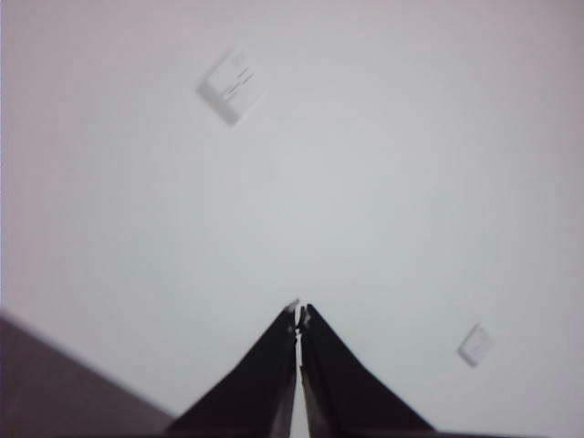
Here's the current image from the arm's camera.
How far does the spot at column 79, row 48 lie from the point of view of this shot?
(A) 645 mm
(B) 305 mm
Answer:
(A)
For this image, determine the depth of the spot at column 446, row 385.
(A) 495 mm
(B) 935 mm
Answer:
(B)
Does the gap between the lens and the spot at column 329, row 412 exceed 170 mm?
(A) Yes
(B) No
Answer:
(B)
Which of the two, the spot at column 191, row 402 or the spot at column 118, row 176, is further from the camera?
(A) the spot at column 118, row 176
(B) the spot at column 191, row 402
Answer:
(B)
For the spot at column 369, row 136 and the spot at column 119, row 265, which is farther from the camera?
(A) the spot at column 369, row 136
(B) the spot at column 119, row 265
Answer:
(A)
